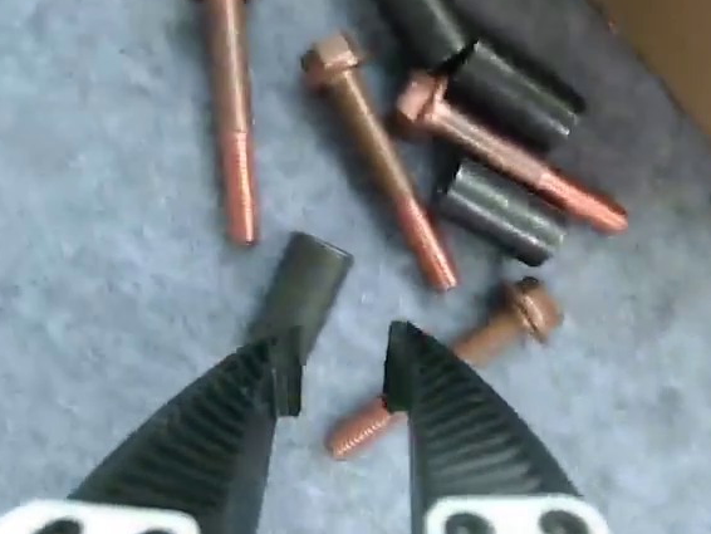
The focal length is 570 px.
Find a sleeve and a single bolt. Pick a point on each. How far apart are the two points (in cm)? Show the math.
Sleeve: at (504, 211), depth ≈ 15.1 cm
Single bolt: at (225, 89), depth ≈ 14.9 cm
Offset in the image plane ≈ 8.0 cm
Depth offset = 15.1 − 14.9 = 0.2 cm
Total distance = √(offset in the image plane² + depth offset²) = √(8.0² + 0.2²) = 8.0 cm
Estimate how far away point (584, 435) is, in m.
0.171
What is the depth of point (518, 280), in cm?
15.8
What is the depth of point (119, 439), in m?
0.158
